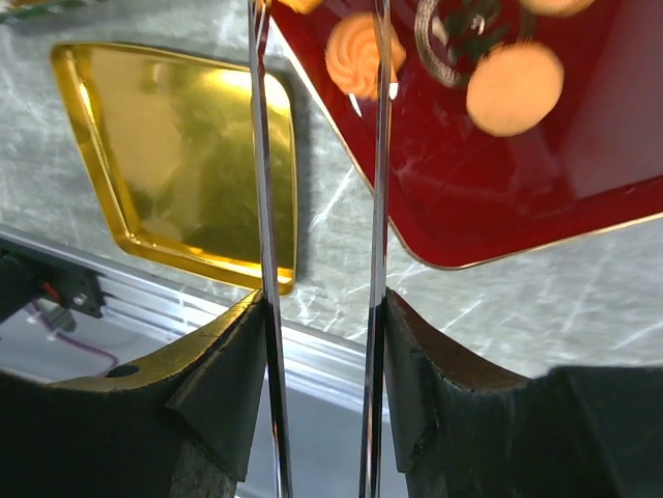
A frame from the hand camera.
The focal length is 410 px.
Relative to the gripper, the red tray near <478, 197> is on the right.
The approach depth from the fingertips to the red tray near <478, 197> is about ninety-seven millimetres.
